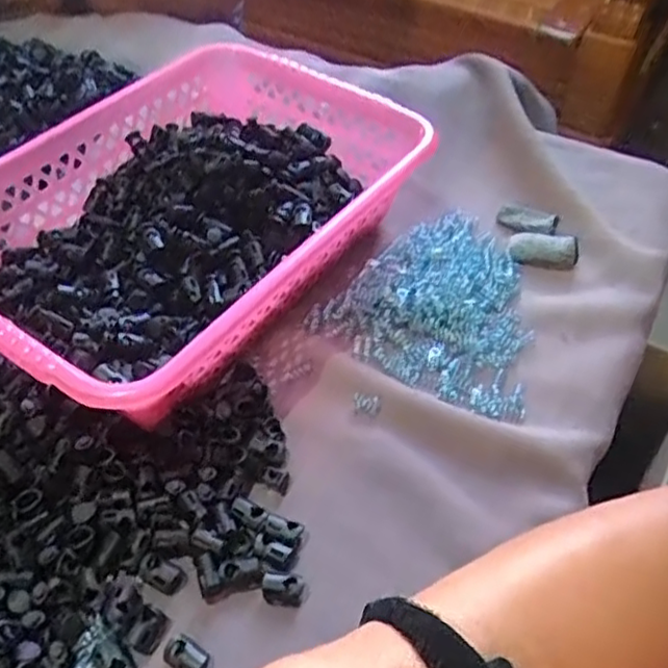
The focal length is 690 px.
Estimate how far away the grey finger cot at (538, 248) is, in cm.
50.3
